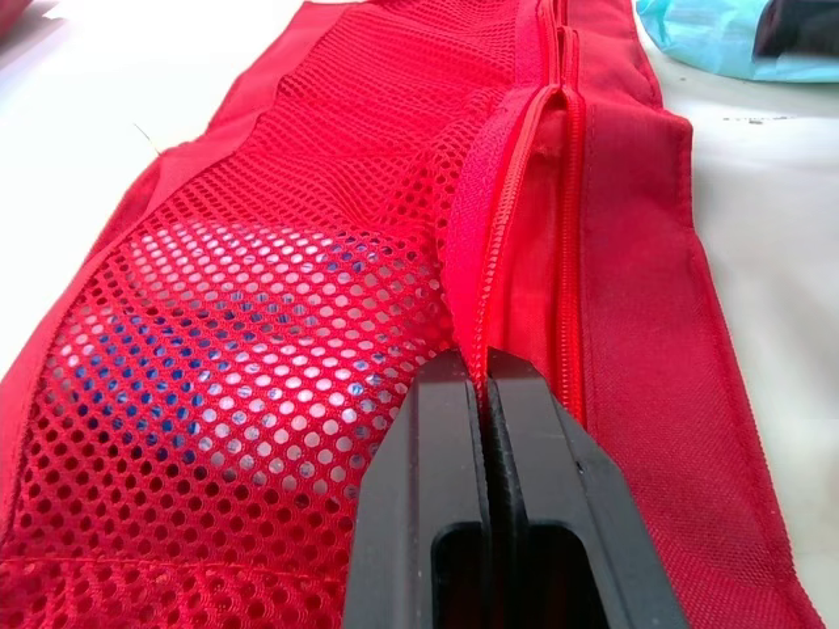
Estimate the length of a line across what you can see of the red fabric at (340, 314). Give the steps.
True size ~ 16.3 cm
Edge pixels: (47, 314), (720, 314)
Size in pixels = 720 - 47 = 673 px
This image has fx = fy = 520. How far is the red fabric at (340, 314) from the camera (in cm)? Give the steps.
Depth = focal length * true size / size in pixels = 520 * 16.3 / 673 = 12.6 cm
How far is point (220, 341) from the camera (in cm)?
10.8
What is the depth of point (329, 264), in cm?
11.9
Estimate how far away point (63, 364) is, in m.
0.108
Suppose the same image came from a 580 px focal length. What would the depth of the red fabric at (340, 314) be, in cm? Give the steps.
Depth = focal length * true size / size in pixels = 580 * 16.3 / 673 = 14.0 cm
